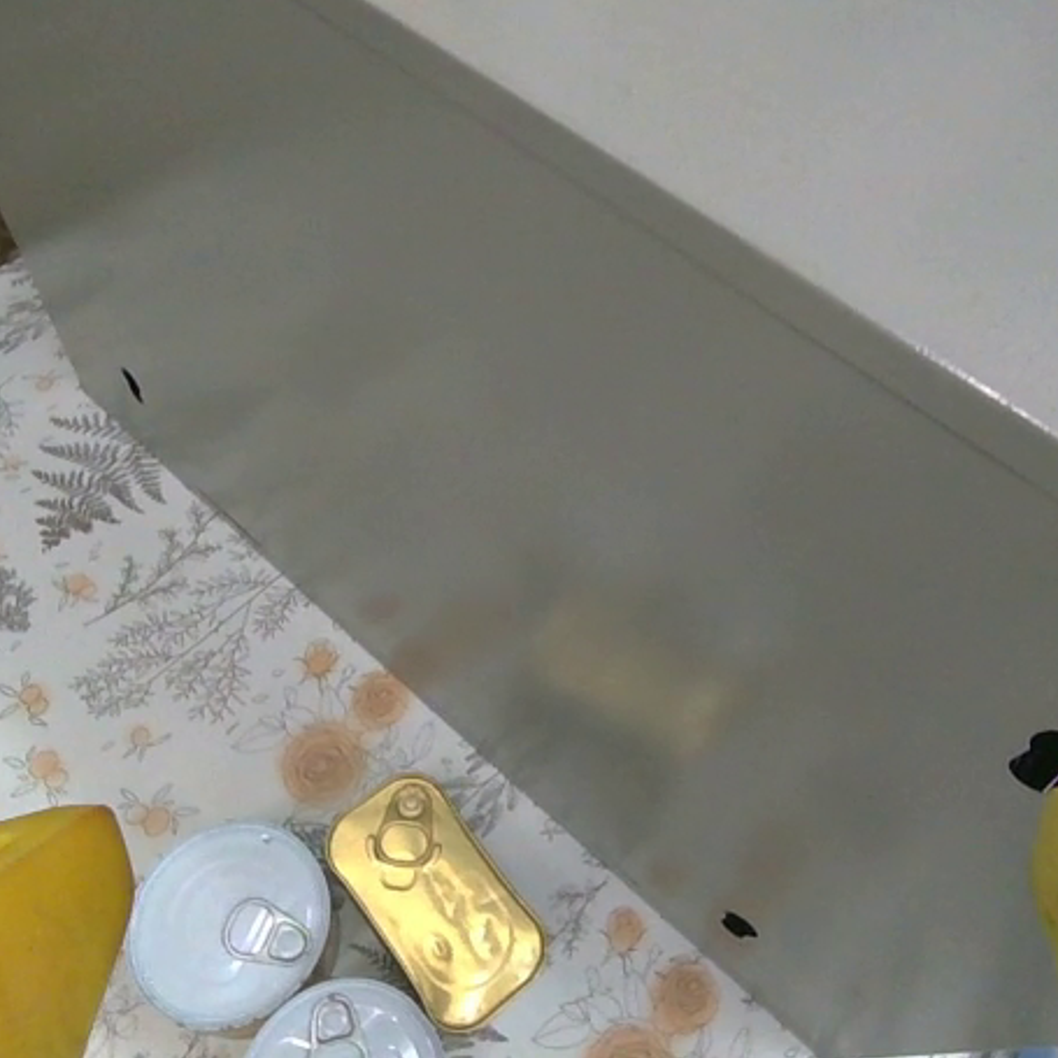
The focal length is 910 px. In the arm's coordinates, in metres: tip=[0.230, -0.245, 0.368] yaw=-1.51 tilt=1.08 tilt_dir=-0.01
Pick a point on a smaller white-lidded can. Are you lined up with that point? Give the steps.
Smaller white-lidded can: at (231, 921)
Spot straight below the gripper: (574, 850)
Gap right in the picture ≈ -0.093 m
Gap up in the picture ≈ 0.046 m (measured in the arm's xy plane; from this camera angle, the point appears below the landing spot)
Picture right, in the arm's axes = (cos(yaw), sin(yaw)) = (cos(-1.51), sin(-1.51)) = (0.061, -0.998)
Picture up, in the arm's axes = (-sin(yaw), cos(yaw)) = (0.998, 0.061)
Move = gap right × picture right + gap up × picture up = -0.093 × (0.061, -0.998) + 0.046 × (0.998, 0.061) = (0.040, 0.096) m
New position = tip + move = (0.230, -0.245) + (0.040, 0.096) = (0.270, -0.149) m
Distance to move = √(0.040² + 0.096²) = 0.104 m
Lined up (within 0.02 m)? 0.104 ≥ 0.02, so no
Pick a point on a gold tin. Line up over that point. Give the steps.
Gold tin: at (405, 856)
Spot straight below the gripper: (574, 850)
Gap right in the picture ≈ -0.030 m
Gap up in the picture ≈ 0.075 m
Picture right, in the arm's axes = (cos(yaw), sin(yaw)) = (cos(-1.51), sin(-1.51)) = (0.061, -0.998)
Picture up, in the arm's axes = (-sin(yaw), cos(yaw)) = (0.998, 0.061)
Move = gap right × picture right + gap up × picture up = -0.030 × (0.061, -0.998) + 0.075 × (0.998, 0.061) = (0.073, 0.035) m
New position = tip + move = (0.230, -0.245) + (0.073, 0.035) = (0.303, -0.210) m
Distance to move = √(0.073² + 0.035²) = 0.081 m
Lined up already (within 0.02 m)? 0.081 ≥ 0.02, so no
